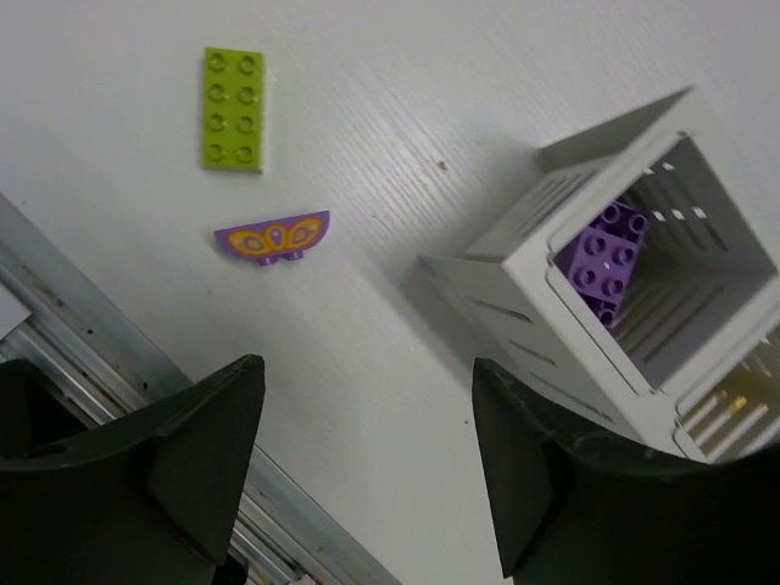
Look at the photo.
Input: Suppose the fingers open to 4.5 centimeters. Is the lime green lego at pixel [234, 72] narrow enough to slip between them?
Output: Yes.
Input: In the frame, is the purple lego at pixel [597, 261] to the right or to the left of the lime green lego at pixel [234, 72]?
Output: right
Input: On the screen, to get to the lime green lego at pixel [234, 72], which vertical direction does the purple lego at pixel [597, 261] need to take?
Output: up
